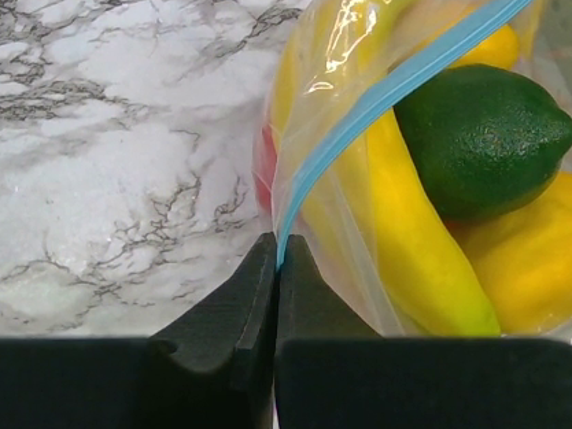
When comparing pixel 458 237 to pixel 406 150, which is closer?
pixel 406 150

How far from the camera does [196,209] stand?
323mm

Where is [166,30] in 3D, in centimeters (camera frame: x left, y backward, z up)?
(7.4, -32.8, 11.4)

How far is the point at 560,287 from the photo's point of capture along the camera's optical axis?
0.211 metres

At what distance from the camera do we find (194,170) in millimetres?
324

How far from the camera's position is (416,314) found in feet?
0.637

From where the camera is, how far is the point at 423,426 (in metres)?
0.030

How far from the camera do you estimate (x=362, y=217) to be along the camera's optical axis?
18.5cm

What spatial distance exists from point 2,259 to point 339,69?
9.18 inches

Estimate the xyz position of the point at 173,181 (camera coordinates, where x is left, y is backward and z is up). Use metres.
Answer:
(0.067, -0.322, 0.020)

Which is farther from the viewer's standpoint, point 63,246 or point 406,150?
point 63,246

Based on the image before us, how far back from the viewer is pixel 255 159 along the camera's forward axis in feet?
1.046

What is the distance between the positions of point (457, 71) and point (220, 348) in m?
0.172

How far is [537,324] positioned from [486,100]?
0.094m

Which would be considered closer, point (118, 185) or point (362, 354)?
point (362, 354)

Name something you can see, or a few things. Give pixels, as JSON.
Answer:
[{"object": "clear crinkly zip-top bag", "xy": [344, 34]}]

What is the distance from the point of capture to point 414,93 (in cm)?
20.5

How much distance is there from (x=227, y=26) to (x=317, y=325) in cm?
28.6
